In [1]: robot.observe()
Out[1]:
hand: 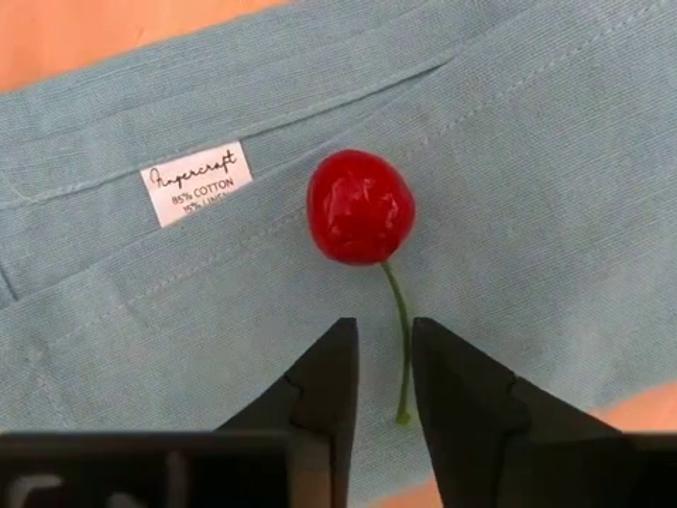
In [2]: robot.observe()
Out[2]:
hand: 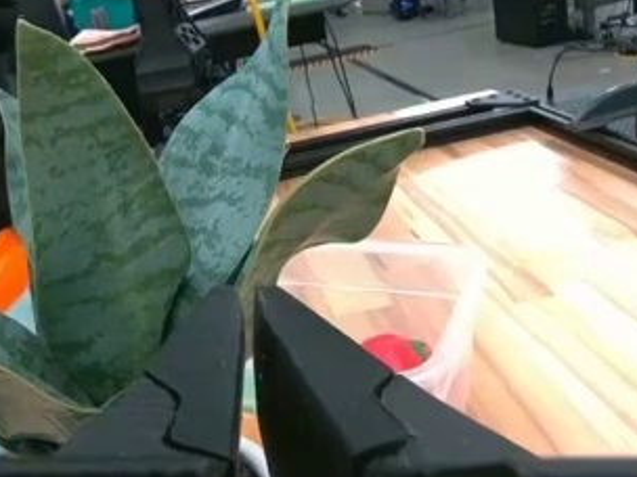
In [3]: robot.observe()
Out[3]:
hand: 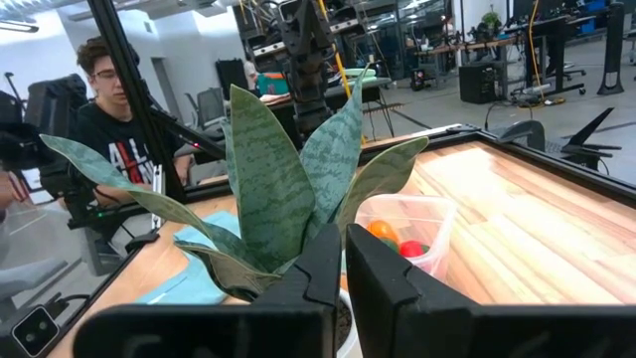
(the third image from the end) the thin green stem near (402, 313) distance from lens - 0.114 metres
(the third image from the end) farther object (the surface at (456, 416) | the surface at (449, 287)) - the surface at (449, 287)
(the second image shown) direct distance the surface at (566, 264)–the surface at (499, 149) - 0.270 metres
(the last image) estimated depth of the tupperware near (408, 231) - 0.382 metres
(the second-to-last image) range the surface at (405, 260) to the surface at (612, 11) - 4.691 metres
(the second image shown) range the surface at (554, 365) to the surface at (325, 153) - 0.433 metres
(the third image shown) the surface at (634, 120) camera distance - 2.703 metres
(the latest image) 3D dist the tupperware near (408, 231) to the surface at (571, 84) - 4.744 metres
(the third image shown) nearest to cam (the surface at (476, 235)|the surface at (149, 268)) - the surface at (476, 235)
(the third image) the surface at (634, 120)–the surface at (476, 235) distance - 3.420 metres
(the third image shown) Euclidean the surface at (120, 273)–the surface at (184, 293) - 0.178 metres
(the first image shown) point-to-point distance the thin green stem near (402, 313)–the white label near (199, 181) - 0.060 metres
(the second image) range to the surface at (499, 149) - 0.763 metres
